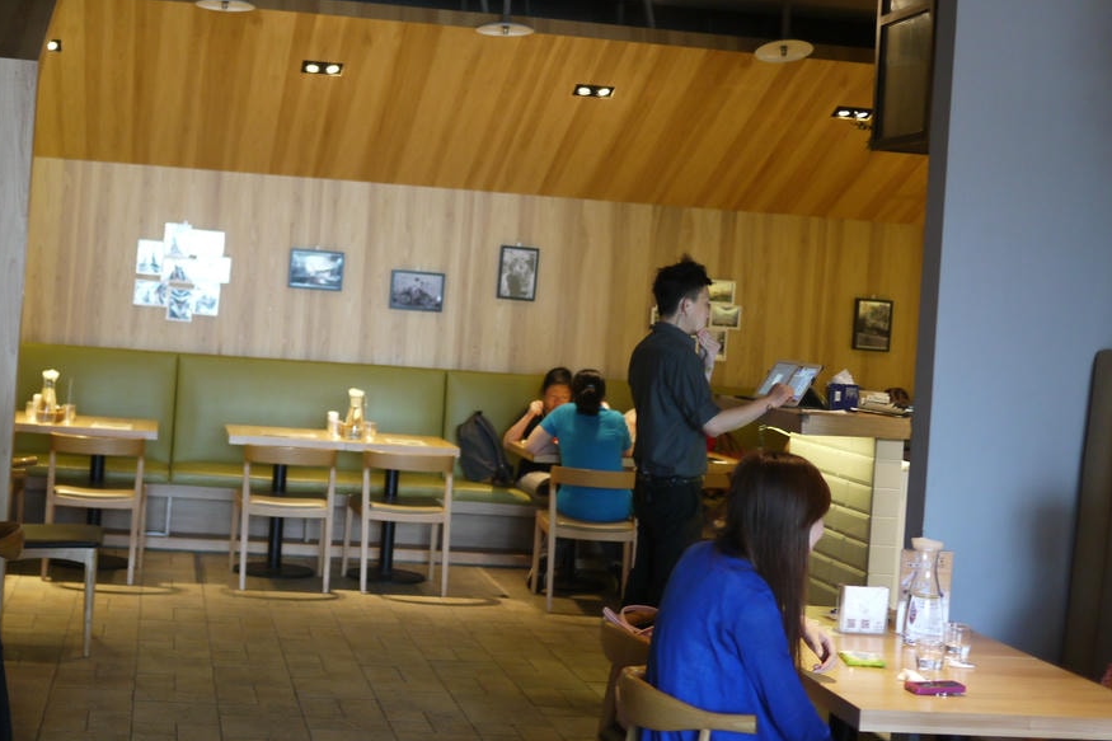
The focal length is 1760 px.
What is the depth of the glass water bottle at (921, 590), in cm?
437.1
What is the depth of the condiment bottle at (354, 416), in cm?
974.4
